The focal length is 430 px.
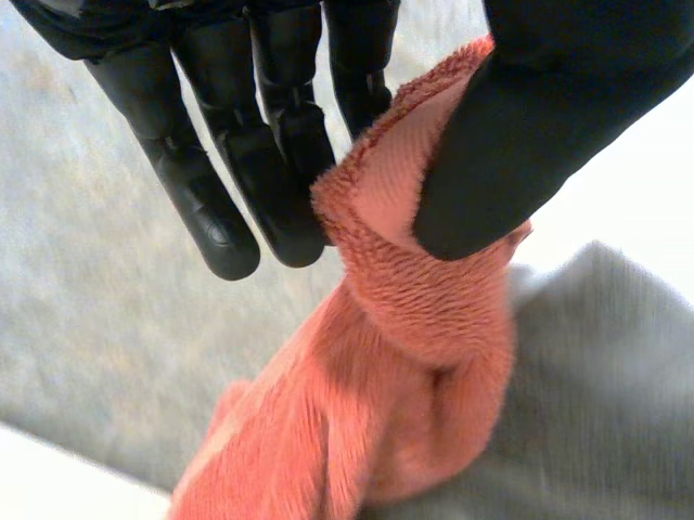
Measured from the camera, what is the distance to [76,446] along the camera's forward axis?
1.514 ft

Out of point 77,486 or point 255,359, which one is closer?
point 77,486

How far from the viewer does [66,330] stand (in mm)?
453

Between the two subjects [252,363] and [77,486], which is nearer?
[77,486]

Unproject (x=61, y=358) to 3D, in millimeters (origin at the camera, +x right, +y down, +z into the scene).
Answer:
(-308, 101, 452)

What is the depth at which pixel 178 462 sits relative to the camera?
1.629 ft

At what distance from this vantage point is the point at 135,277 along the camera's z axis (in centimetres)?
47.2

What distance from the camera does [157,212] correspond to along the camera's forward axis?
18.72 inches

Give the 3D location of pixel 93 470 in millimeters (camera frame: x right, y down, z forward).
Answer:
(-267, 218, 443)

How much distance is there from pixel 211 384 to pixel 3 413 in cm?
20.7

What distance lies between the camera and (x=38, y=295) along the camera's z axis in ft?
1.452

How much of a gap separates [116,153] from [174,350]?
22.8 centimetres

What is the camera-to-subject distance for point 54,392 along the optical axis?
1.484 feet

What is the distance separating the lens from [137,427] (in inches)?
18.92

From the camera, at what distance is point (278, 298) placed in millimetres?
525

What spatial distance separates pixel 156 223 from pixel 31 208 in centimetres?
12.0

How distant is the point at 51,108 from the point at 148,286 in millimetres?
208

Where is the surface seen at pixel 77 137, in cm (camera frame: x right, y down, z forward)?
(-28.6, -13.4, 44.6)

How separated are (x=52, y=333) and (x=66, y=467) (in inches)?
5.40

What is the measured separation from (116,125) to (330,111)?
9.60 inches
